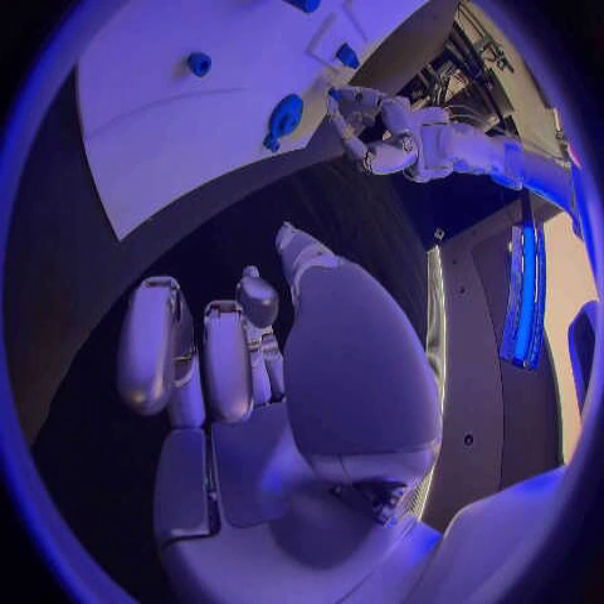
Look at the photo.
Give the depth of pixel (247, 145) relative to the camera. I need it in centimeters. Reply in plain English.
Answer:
In this image, the depth of pixel (247, 145) is roughly 19.1 cm.
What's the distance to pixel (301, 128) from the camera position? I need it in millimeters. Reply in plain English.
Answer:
Pixel (301, 128) is at a depth of 256 mm.
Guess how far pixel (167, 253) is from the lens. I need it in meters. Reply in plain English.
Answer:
The distance from the camera to pixel (167, 253) is 0.224 m.
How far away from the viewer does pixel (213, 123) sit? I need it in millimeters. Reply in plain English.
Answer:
Relative to the camera, pixel (213, 123) sits at a depth of 122 mm.
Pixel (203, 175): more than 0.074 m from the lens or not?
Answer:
Yes
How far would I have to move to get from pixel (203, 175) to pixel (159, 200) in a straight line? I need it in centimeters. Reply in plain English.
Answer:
As the crow flies, pixel (203, 175) to pixel (159, 200) is 6.2 cm.
